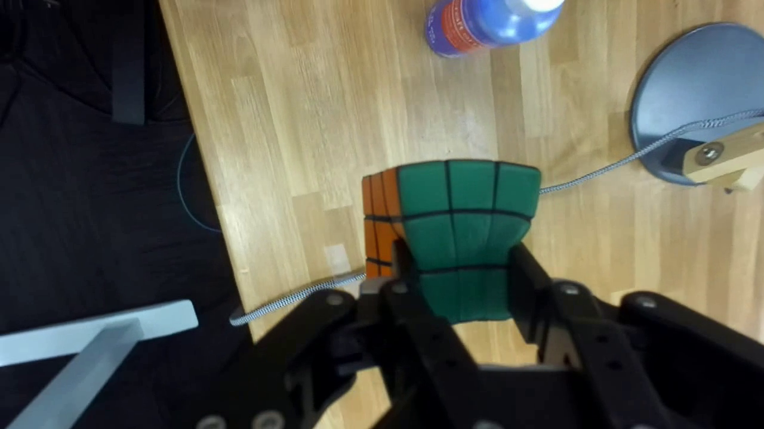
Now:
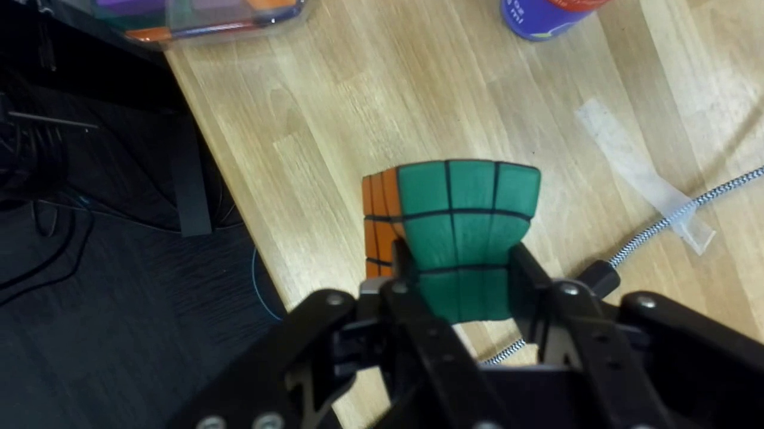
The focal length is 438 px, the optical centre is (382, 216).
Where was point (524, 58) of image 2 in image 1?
[432, 66]
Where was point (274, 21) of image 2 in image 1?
out of view
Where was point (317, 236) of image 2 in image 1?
[251, 159]
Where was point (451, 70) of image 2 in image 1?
[378, 61]
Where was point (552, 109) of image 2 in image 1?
[442, 109]
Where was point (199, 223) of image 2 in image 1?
[132, 112]
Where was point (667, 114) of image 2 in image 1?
[517, 133]
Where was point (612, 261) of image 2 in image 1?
hidden
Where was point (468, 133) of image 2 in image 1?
[380, 111]
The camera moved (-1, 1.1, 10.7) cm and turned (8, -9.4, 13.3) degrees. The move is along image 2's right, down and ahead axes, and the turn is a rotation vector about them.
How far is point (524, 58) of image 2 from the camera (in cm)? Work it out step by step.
Match in image 1: (432, 66)
Lens distortion: small
With the camera's turn undone = (432, 66) rotated by (-8, 9.4, -13.3) degrees = (474, 113)
Shift in y = 113 − 58 = 55 px
Pixels from centre = 113 − 216 = -103 px
Depth = (focal length × move down − pixels from centre × move ahead) ÷ shift = (438 × 1.1 − (-103) × 10.7) ÷ 55 = (481.8 − (-1102.1)) ÷ 55 = 1583.9 ÷ 55 = 28.8 cm
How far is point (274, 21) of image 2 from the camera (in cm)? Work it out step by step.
Match in image 1: out of view, so can't triangulate
Estimated depth ≈ 25.1 cm
